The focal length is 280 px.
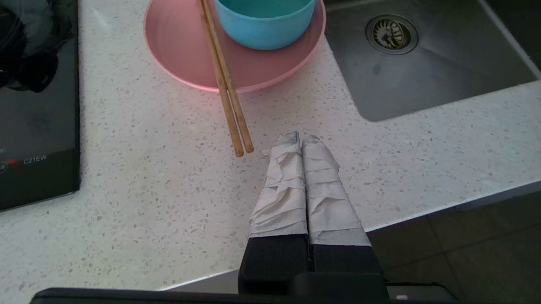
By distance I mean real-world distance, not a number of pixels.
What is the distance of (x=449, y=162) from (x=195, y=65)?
0.280 meters

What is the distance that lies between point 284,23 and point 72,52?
26.2 centimetres

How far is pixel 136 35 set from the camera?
34.3 cm

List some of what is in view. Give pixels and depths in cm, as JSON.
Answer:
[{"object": "chopsticks", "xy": [222, 80], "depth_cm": 26.3}, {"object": "black hob", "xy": [37, 126], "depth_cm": 29.2}]

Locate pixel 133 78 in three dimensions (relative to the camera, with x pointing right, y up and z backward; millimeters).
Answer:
(-160, 90, -319)

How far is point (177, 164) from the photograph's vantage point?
0.275 meters

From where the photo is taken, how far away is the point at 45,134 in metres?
0.288

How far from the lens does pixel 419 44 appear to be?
1.055ft

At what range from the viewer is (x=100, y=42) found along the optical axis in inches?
13.37

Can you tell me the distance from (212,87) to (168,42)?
0.330 ft

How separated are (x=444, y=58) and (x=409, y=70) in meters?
0.047

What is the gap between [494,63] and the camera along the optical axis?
0.307 metres

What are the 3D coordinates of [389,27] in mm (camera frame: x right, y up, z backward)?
(145, 157, -334)

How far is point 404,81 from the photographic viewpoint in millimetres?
300

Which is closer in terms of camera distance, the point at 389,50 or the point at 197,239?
the point at 197,239

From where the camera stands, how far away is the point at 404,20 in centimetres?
33.8

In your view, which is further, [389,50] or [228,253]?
[389,50]
